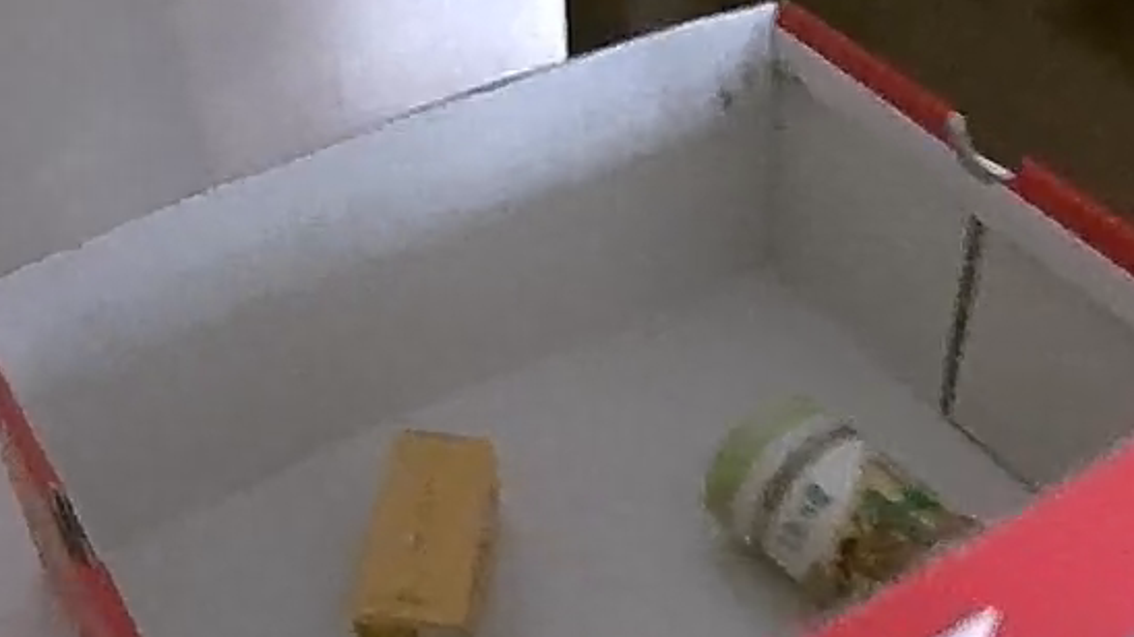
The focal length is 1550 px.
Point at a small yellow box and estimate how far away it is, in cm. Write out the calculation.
Position in the image: (433, 520)
Opposite edges: (360, 555), (489, 572)
Size in the image = √((489 - 360)² + (572 - 555)²) = 130 px
Actual size ≈ 3.5 cm
Depth = focal length · actual size / size in the image = 1550 · 3.5 / 130 = 41.7 cm
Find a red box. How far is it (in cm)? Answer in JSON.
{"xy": [582, 267], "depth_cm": 49.7}
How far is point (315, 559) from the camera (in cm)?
44.1
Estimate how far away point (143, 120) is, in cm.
119.4
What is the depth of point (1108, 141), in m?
1.971
